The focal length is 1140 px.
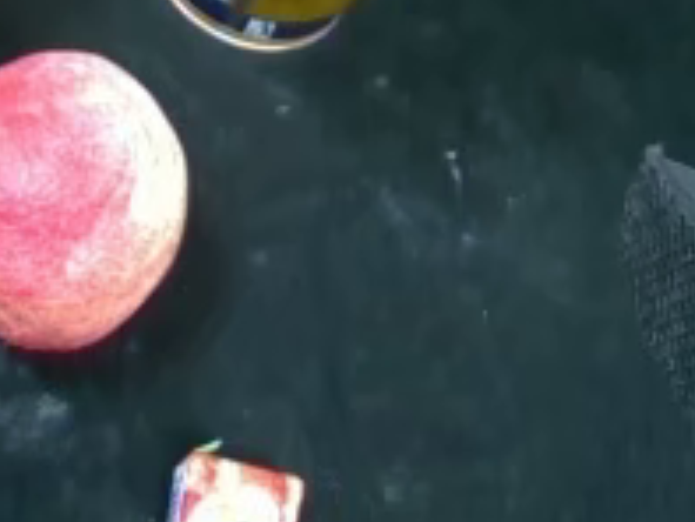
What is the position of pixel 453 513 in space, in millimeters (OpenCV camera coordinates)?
(27, 68, 319)

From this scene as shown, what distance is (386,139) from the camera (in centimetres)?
36.4

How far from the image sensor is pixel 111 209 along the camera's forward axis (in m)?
0.250

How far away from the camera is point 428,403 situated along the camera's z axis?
1.083 feet

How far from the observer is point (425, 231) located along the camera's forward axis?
13.97 inches

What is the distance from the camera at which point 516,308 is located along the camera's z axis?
355 millimetres

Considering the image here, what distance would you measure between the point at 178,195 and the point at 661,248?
16.3cm

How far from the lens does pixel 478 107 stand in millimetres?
383

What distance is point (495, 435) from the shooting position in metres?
0.334

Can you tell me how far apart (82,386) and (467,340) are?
11.4 cm

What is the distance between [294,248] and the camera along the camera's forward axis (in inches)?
13.20

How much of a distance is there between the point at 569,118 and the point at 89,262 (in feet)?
0.648

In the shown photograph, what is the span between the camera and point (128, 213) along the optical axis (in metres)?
0.254

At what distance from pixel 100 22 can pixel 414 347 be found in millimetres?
135

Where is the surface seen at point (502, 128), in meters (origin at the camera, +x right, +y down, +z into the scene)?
(0.047, -0.043, 0.383)

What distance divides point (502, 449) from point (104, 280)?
5.19 inches

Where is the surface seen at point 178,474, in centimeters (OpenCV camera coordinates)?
(-4.3, 5.3, 28.4)

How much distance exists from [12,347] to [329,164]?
115 millimetres
